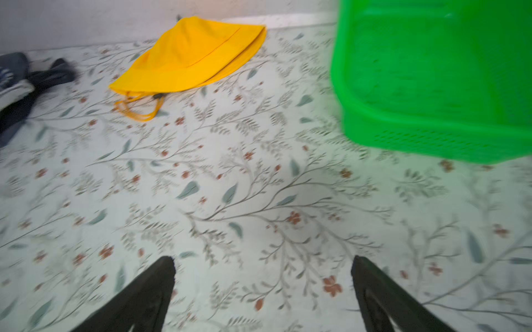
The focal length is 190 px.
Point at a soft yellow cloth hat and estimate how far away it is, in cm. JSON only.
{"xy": [204, 49], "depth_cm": 38.6}
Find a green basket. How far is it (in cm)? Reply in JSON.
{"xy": [431, 72], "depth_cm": 30.8}
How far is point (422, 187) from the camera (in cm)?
23.4
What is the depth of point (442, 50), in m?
0.325
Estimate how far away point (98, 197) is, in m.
0.276
